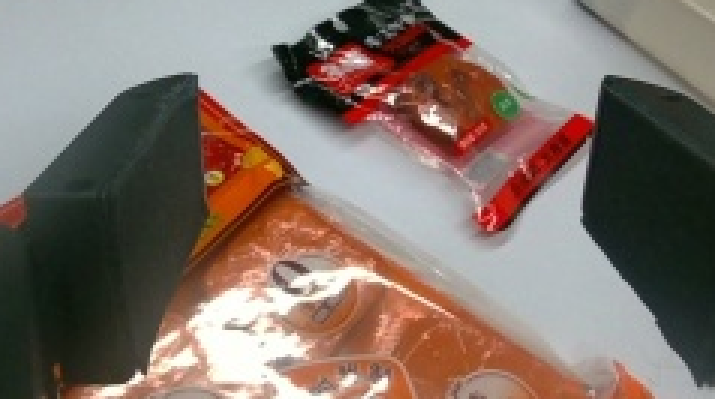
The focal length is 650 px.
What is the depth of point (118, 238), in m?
0.075
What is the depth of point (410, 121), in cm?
33.3
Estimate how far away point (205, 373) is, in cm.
22.0
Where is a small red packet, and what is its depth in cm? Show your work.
Position in the image: (383, 64)
Edges: (325, 21), (546, 181)
Apparent span = √((546 − 325)² + (181 − 21)²) = 273 px
True span ≈ 15.4 cm
Distance from the camera = focal length × true span ÷ apparent span = 650 × 15.4 ÷ 273 = 36.7 cm
